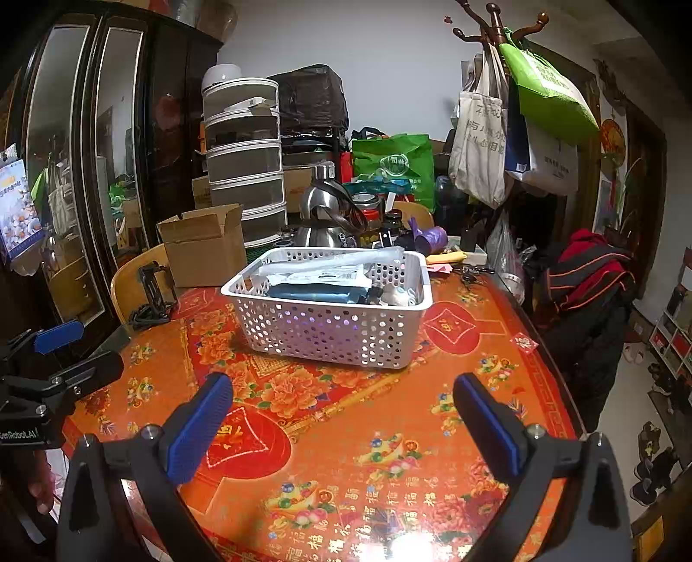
> I'd like the distance from the camera to the soft packets at 318,285. Use centimetres. A rough figure will do.
37 cm
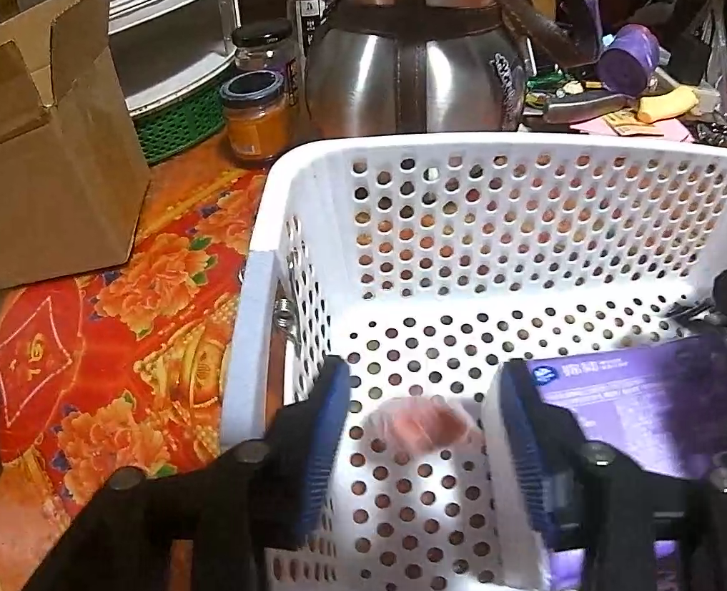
> I'd like the distance from the camera to the white basket at 507,146. Use centimetres. A rough figure will do.
19 cm
